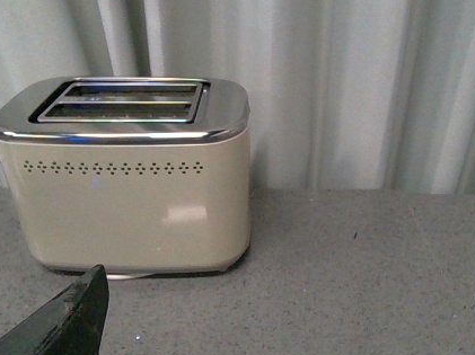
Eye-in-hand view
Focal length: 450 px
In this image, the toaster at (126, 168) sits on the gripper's left.
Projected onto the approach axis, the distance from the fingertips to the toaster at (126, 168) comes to 29 cm.
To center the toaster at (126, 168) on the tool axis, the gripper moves 12 cm left and 13 cm down.
